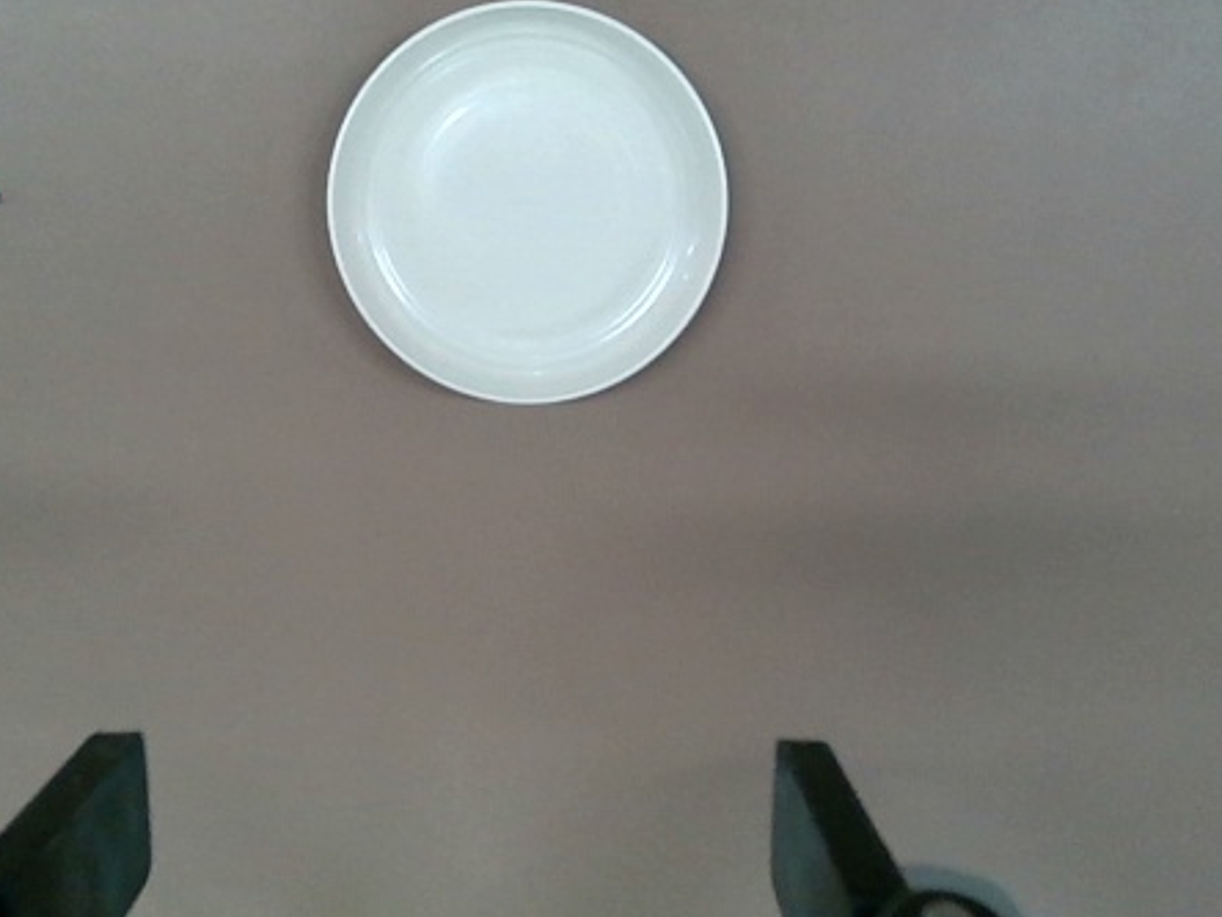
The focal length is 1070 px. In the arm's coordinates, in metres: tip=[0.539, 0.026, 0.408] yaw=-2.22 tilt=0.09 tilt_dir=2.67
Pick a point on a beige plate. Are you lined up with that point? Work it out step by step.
Beige plate: pixel (524, 205)
Where the gripper would land: (499, 331)
Offset right in the image ≈ 0.014 m
Offset up in the image ≈ 0.066 m
Image right, in the arm's axes = (cos(yaw), sin(yaw)) = (cos(-2.22), sin(-2.22)) = (-0.605, -0.797)
Image up, in the arm's axes = (-sin(yaw), cos(yaw)) = (0.797, -0.605)
Move = offset right × image right + offset up × image up = 0.014 × (-0.605, -0.797) + 0.066 × (0.797, -0.605) = (0.044, -0.051) m
Goal = tip + move = (0.539, 0.026) + (0.044, -0.051) = (0.583, -0.025) m
Length of the move = √(0.044² + (-0.051)²) = 0.067 m
Lined up (within 0.02 m)? 0.067 ≥ 0.02, so no
